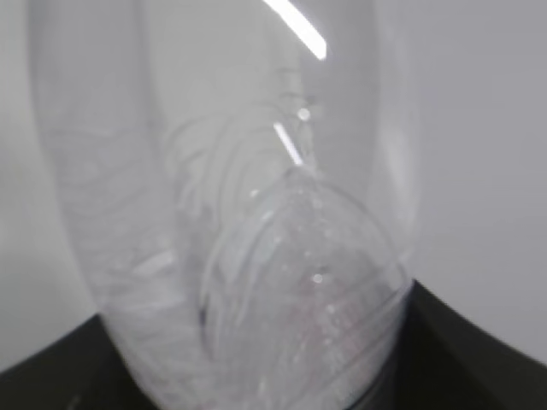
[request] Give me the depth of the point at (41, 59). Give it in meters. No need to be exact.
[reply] 0.22 meters
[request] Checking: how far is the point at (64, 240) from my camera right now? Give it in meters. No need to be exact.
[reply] 0.26 meters
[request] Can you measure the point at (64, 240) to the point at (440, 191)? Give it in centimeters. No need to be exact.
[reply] 24 centimeters
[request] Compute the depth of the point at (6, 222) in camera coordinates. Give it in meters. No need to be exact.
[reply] 0.22 meters
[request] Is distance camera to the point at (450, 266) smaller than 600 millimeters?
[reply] Yes
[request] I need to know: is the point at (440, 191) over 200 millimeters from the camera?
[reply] Yes
